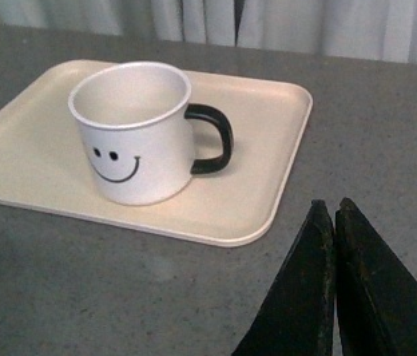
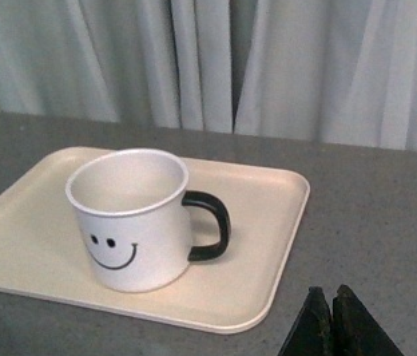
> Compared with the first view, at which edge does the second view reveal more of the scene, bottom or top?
top
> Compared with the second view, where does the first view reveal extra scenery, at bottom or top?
bottom
